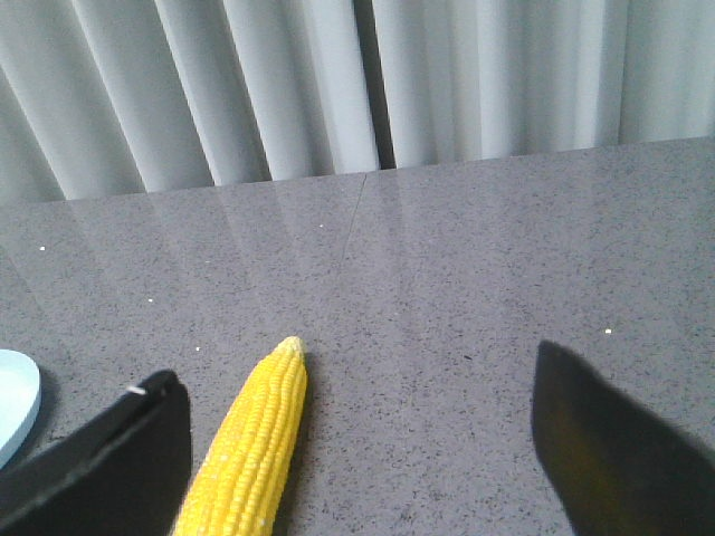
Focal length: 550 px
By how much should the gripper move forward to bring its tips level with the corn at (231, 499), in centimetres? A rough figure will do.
about 13 cm

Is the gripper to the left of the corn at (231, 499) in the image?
no

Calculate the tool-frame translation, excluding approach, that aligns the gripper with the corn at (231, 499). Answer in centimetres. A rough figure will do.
left: 7 cm, down: 16 cm

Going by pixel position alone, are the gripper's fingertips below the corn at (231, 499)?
no

